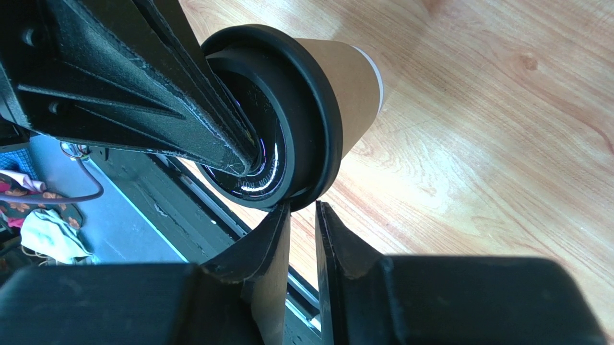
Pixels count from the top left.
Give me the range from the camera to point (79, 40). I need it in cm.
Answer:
~9.6 centimetres.
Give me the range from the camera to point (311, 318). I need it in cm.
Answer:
~33.9 centimetres.
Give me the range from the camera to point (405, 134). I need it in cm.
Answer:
~20.0 centimetres.
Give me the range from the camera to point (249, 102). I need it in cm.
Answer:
~12.3 centimetres.
